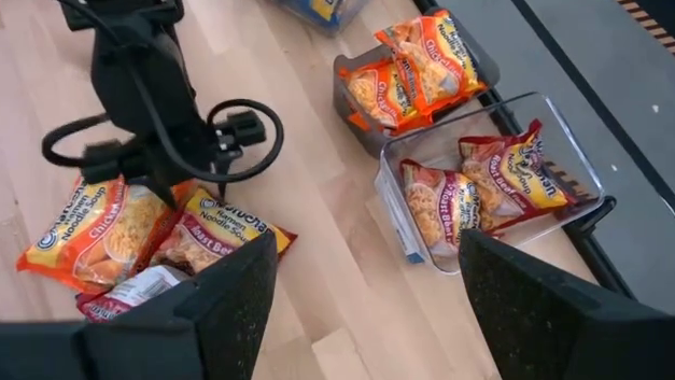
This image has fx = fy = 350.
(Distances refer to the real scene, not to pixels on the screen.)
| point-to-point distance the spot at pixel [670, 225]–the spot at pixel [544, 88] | 800 millimeters |
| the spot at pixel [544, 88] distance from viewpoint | 1630 millimeters |
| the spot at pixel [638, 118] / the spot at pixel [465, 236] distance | 2125 millimeters |
